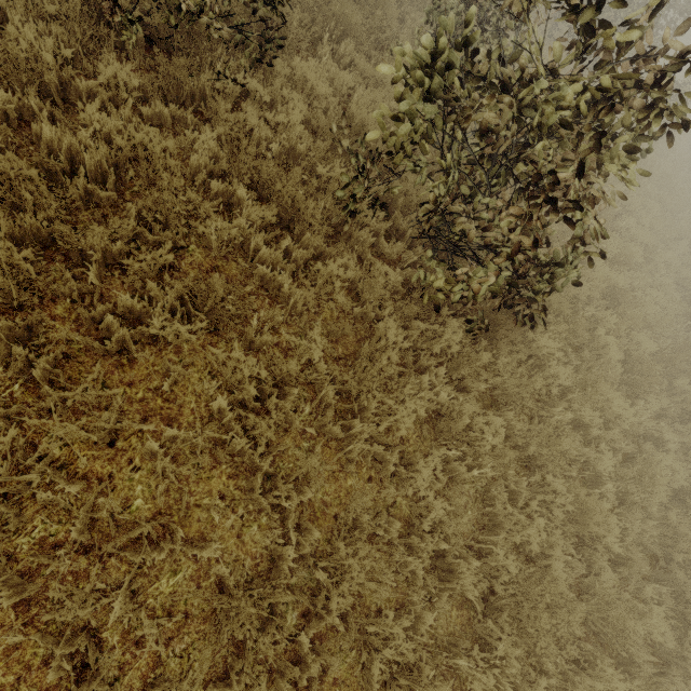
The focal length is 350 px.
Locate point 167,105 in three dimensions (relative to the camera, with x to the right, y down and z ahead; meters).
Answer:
(-2.16, -2.93, 4.21)

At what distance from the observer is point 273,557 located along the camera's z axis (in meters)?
3.02

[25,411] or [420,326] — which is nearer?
[25,411]

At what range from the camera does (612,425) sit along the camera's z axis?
19.2ft

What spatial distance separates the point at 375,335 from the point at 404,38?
7.61 meters

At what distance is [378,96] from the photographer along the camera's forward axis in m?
5.73

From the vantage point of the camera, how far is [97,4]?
146 inches

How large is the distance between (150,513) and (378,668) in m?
2.17

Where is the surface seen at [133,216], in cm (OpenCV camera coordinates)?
(-199, -121, 324)

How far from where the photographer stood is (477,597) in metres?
3.65

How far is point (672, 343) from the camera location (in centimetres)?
866

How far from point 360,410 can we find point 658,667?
17.3 feet

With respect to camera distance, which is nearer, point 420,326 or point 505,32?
point 420,326

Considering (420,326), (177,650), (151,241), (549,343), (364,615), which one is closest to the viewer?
(177,650)

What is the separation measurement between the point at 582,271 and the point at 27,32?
857cm

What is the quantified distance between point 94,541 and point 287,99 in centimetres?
578

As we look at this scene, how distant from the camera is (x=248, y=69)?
4.63m

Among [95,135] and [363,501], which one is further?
[95,135]

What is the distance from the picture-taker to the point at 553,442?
462 centimetres

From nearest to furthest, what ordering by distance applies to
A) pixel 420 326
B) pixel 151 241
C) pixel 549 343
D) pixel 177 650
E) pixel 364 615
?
pixel 177 650 < pixel 364 615 < pixel 151 241 < pixel 420 326 < pixel 549 343

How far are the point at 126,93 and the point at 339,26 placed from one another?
421cm

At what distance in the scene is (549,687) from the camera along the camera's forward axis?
339 centimetres

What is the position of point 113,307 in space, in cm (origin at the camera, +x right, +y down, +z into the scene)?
(-210, -35, 314)
